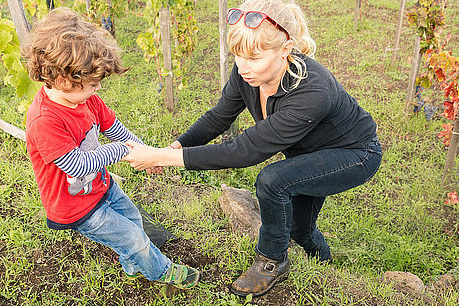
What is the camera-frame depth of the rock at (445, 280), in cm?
254.5
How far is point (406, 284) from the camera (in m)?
2.49
